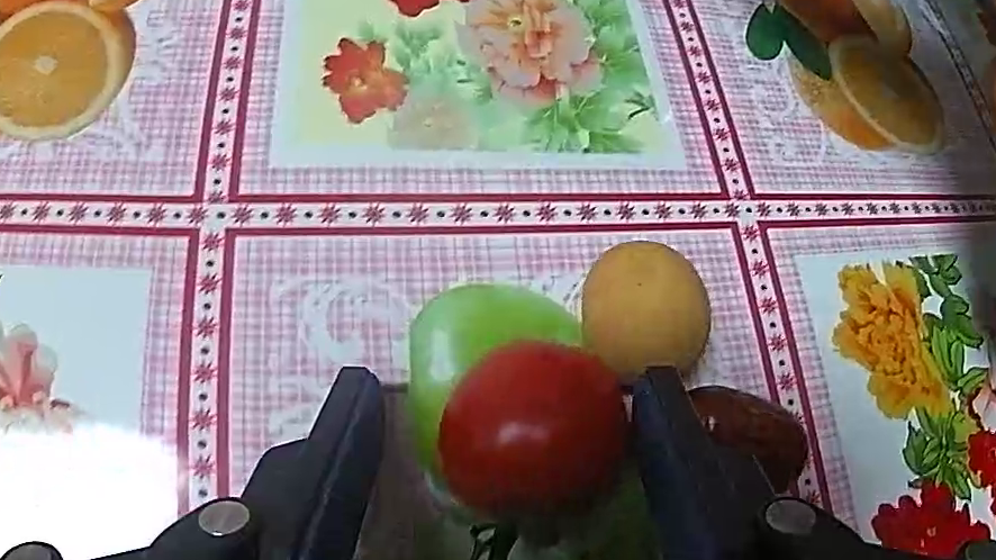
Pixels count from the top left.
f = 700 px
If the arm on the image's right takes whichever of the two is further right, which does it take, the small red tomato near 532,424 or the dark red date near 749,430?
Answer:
the dark red date
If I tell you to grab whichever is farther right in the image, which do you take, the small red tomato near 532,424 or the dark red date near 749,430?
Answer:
the dark red date
